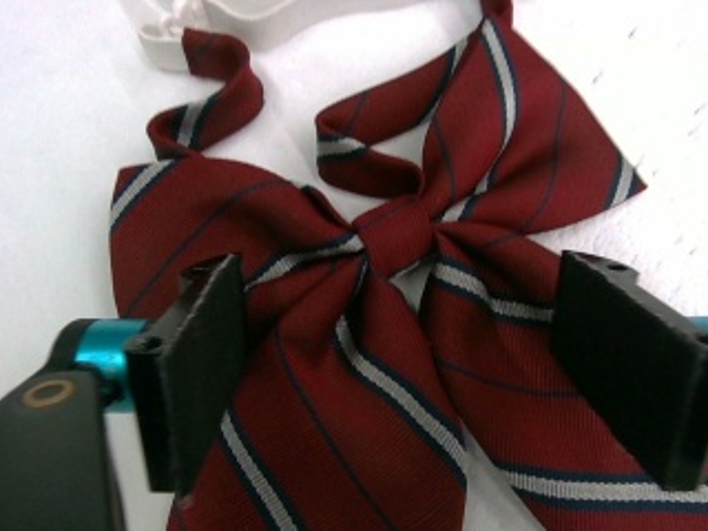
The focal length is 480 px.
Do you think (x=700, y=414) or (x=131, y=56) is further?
(x=131, y=56)

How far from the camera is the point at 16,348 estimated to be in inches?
4.58

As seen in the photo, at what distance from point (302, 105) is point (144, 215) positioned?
56 mm

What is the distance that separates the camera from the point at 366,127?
0.12 m

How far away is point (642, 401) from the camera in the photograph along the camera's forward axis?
0.07m

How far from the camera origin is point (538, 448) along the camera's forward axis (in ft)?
0.29

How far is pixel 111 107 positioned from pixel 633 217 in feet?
0.47

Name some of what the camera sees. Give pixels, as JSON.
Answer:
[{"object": "striped dark red bow tie", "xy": [401, 237]}]

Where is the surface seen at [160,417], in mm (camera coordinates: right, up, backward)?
(-25, -19, -61)

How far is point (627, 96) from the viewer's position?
0.440ft

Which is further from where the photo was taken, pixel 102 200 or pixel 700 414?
pixel 102 200

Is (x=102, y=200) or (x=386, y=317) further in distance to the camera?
(x=102, y=200)

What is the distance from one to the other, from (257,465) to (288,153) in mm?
78

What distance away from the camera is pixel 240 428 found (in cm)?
9.1

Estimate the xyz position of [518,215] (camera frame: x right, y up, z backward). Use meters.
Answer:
(0.034, 0.010, -0.101)

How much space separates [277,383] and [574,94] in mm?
90

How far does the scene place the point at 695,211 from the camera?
0.416ft

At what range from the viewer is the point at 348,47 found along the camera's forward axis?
0.14 metres
